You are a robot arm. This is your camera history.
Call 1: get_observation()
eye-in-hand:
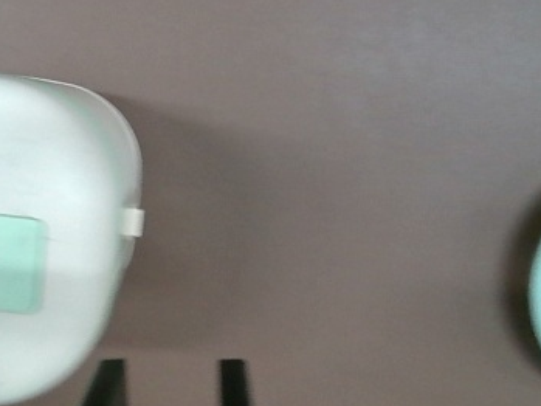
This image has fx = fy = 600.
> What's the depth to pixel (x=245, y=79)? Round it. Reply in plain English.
That's 0.43 m.
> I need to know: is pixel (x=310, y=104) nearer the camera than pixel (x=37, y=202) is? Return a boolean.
False
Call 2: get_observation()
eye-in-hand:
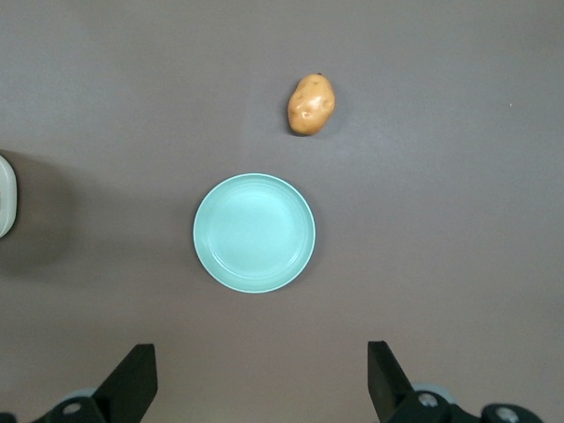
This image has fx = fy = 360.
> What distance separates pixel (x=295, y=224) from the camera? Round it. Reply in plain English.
0.60 m, roughly.
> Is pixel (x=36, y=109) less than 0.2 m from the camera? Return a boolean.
False
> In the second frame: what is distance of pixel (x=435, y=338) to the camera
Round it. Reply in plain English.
Approximately 0.64 m.
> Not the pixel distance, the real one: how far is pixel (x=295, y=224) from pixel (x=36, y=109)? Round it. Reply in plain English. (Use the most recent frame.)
Somewhere around 0.46 m.
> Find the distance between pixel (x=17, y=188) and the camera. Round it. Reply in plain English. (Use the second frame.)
0.59 m or so.
